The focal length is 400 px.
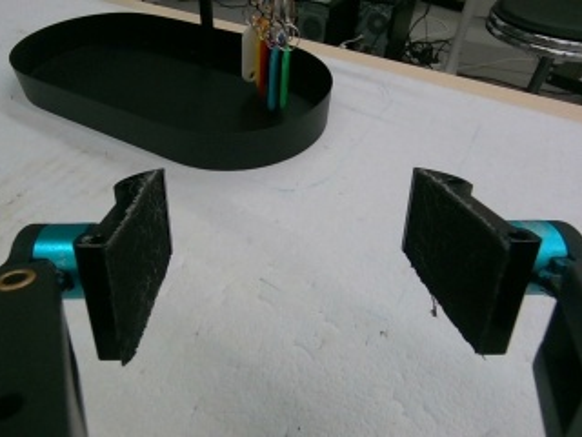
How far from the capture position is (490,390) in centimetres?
17.1

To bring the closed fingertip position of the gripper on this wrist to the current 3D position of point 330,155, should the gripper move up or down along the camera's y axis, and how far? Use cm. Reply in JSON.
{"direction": "up", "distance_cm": 5.1}

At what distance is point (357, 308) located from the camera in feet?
0.641

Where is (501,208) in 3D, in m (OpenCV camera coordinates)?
(0.127, -0.006, 0.252)

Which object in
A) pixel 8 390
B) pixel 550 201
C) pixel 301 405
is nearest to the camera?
pixel 8 390

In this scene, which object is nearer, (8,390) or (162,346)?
(8,390)

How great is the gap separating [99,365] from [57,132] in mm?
206

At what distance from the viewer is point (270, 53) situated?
0.938 feet

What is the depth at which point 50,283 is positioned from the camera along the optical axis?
6.4 centimetres

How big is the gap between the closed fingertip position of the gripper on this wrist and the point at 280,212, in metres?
0.128

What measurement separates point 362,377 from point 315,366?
0.020 meters

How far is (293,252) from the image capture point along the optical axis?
218 mm

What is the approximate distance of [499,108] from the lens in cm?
34.1

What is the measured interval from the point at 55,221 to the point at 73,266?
180 mm

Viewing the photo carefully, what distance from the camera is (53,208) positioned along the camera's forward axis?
0.762ft

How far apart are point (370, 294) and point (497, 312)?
0.123 metres

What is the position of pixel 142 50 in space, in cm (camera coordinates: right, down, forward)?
(-15.6, -17.7, 40.1)

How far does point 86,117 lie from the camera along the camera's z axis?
288mm

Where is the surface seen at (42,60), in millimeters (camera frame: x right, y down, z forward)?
(-246, -156, 369)

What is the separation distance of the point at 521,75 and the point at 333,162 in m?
1.974

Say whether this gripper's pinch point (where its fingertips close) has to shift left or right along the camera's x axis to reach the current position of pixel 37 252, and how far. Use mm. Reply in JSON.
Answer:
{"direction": "left", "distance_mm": 51}

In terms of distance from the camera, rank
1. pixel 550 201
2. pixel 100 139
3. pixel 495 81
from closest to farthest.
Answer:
1. pixel 550 201
2. pixel 100 139
3. pixel 495 81

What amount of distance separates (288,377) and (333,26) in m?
1.579

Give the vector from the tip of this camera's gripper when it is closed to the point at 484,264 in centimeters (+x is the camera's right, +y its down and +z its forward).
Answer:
(3.9, 0.3, -3.1)

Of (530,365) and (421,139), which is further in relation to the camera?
(421,139)

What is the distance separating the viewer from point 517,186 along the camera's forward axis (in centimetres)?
26.8

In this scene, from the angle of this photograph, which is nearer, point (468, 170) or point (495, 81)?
point (468, 170)
